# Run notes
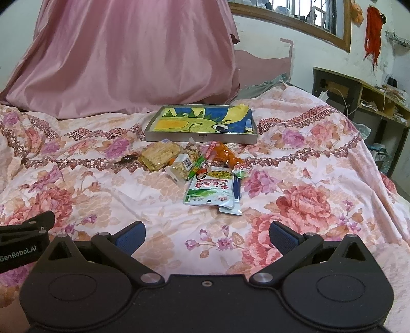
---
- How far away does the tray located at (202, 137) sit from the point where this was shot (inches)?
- 22.3 inches.
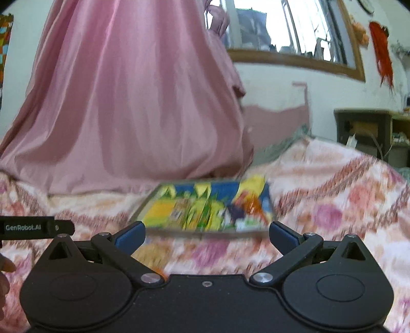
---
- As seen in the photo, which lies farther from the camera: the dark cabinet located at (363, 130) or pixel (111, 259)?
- The dark cabinet located at (363, 130).
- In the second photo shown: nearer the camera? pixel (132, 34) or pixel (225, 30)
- Pixel (132, 34).
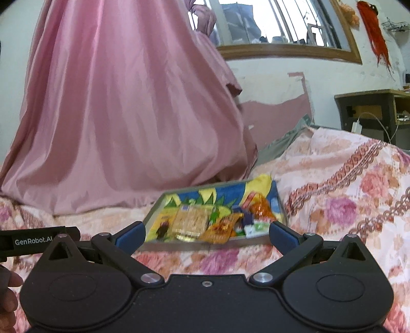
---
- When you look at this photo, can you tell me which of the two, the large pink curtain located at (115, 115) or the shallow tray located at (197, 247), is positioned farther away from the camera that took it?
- The large pink curtain.
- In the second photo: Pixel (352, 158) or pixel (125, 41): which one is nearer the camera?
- Pixel (352, 158).
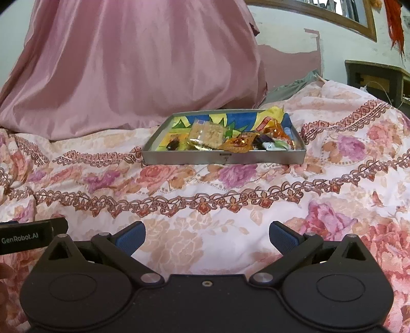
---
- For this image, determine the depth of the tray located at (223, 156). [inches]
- 15.0 inches.
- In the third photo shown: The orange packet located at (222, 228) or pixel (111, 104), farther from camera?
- Pixel (111, 104).
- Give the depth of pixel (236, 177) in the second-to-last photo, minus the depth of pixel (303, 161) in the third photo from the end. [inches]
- 6.9 inches.
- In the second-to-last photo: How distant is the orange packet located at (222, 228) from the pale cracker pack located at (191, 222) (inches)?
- 3.0 inches.
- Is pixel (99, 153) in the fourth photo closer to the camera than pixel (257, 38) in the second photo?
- Yep.
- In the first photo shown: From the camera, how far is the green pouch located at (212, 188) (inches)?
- 15.3 inches.
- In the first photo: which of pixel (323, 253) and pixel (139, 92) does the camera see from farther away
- Pixel (139, 92).
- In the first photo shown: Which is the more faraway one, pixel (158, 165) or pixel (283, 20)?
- Pixel (283, 20).
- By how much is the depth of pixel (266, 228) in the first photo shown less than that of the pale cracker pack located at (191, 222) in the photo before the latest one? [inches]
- 3.5 inches.
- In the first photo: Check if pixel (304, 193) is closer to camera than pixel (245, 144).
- Yep.
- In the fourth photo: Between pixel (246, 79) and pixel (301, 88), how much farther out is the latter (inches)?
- 4.3 inches.
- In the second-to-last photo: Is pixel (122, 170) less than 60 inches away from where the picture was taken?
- Yep.
